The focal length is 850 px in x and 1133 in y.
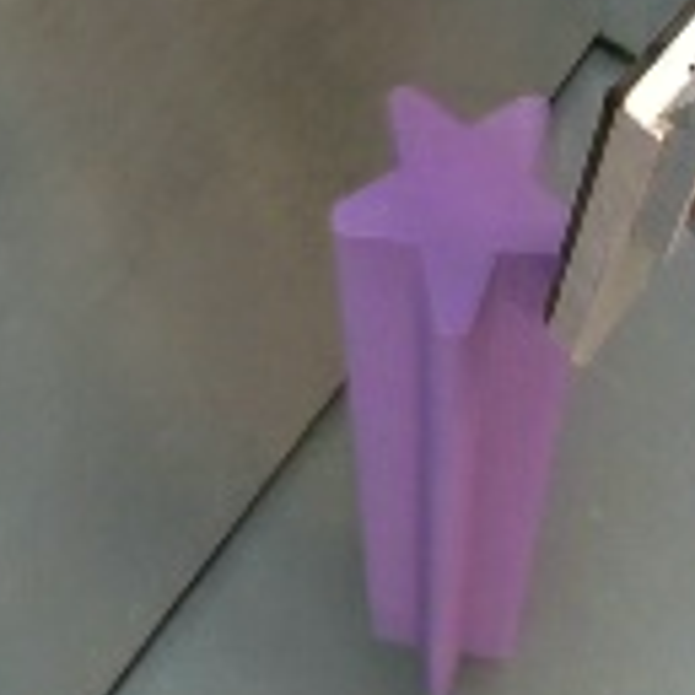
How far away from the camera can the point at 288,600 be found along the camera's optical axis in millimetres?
275

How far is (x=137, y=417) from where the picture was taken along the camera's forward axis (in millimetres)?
260

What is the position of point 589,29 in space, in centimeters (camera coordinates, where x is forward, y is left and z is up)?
(36.2, -10.5, 10.4)

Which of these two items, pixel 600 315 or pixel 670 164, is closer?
pixel 670 164

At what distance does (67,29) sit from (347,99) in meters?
0.098

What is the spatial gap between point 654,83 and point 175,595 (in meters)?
0.203

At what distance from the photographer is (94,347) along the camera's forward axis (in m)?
0.252

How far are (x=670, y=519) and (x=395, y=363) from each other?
0.498ft

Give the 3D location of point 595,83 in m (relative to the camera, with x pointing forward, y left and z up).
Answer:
(0.362, -0.107, 0.086)

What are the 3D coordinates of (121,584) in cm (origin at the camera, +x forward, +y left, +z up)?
(25.9, 6.9, -5.4)

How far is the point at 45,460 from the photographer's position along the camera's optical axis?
0.246m

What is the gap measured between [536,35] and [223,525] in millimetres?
195

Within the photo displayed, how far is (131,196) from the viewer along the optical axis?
0.842 ft

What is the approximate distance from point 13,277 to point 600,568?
19.1cm

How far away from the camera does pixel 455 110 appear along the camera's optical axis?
1.058 feet

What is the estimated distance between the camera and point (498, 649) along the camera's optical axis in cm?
25.7

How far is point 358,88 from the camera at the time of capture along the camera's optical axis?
29.9 cm

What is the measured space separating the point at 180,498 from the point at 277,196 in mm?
81

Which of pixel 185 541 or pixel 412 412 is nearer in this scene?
pixel 412 412

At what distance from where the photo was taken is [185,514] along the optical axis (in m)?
0.269

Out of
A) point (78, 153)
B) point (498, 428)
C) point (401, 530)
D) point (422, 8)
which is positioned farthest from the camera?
point (422, 8)

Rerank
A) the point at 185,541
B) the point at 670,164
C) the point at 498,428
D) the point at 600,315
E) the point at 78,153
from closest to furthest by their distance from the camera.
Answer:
the point at 670,164 → the point at 600,315 → the point at 498,428 → the point at 78,153 → the point at 185,541
